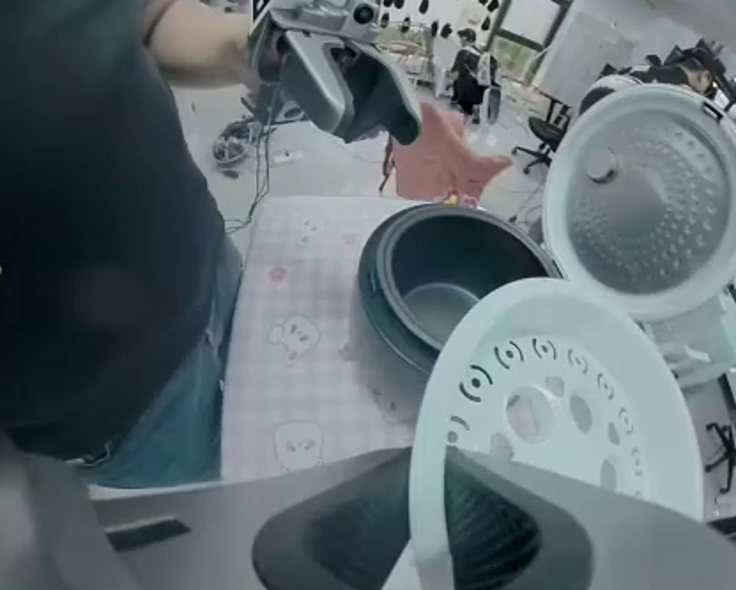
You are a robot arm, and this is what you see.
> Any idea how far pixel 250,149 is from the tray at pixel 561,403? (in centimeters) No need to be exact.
275 centimeters.
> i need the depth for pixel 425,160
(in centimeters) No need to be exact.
122 centimeters.
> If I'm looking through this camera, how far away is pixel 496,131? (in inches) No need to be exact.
107 inches.
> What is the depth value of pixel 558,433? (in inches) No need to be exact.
5 inches.
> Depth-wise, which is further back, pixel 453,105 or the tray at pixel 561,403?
Pixel 453,105.
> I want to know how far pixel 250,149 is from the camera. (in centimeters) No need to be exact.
223 centimeters.
